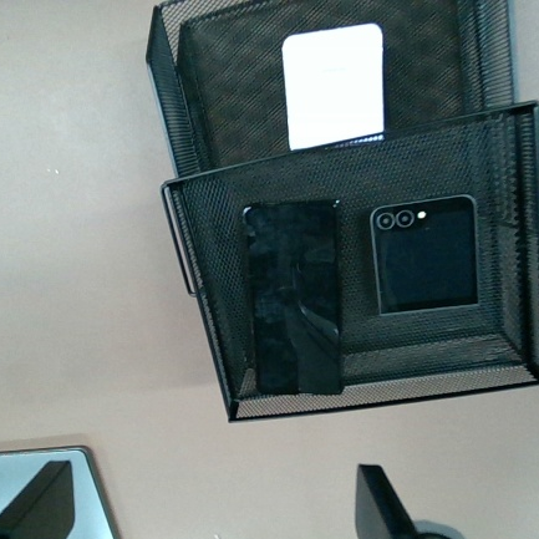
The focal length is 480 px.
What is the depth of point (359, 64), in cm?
35.8
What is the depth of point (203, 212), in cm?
37.1
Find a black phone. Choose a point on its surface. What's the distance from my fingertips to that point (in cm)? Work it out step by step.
Where the fingertips would meet: at (219, 476), depth ~ 16.4 cm
Black phone: at (423, 239), depth ~ 34.1 cm
Ahead = object depth - fingertip depth = 34.1 - 16.4 = 17.7 cm
Right of the fingertips ~ 13.4 cm
Down from the fingertips ~ -10.3 cm
Total distance = sqrt(ahead**2 + right**2 + down**2) = sqrt(17.7**2 + 13.4**2 + (-10.3)**2) = 24.5 cm
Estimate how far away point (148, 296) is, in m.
0.54
